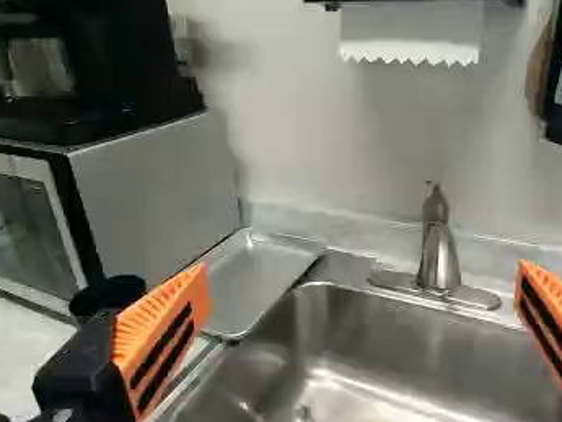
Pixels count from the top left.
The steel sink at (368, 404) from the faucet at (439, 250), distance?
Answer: 32.8cm
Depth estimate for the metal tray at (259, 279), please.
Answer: 82.4cm
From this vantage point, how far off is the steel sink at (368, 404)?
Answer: 74.2cm
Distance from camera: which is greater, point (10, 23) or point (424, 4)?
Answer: Point (10, 23)
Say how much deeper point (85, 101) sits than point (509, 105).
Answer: 11.1cm
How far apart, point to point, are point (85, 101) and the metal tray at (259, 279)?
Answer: 44.4cm
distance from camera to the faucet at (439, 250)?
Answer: 66.3cm
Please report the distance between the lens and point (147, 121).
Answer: 74.1cm
